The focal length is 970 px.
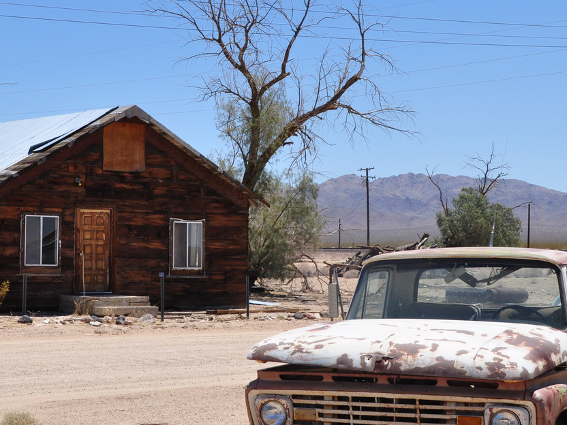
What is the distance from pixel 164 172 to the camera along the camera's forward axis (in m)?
26.8

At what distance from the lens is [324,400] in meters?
6.04

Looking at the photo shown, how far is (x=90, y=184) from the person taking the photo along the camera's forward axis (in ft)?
83.3

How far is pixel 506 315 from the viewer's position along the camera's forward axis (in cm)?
698

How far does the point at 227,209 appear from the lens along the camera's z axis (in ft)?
92.5

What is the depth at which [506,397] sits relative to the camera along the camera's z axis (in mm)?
5644

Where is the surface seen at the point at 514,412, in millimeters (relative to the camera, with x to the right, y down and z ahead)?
(1319, 1145, 5656)

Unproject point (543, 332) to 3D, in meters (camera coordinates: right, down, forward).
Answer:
(1.66, 0.77, 6.30)

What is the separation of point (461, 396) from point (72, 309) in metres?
19.6

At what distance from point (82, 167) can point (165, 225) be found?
9.72ft

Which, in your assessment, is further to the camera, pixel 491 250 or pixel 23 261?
pixel 23 261

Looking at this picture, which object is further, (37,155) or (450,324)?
(37,155)

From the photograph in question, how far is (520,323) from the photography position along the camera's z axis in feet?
22.4

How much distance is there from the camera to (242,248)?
28.4 m

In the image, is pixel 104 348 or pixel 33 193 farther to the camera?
pixel 33 193

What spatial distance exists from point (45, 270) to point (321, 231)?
1644 centimetres

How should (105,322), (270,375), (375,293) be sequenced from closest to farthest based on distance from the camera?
1. (270,375)
2. (375,293)
3. (105,322)

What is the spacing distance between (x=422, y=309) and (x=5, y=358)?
10.6 m

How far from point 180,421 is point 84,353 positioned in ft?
24.3

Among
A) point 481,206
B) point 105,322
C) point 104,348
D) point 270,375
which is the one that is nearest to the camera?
point 270,375

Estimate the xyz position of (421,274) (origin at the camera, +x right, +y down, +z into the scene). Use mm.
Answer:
(1031, 461, 7337)

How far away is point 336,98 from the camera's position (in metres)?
34.0

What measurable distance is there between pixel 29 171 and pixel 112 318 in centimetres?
423
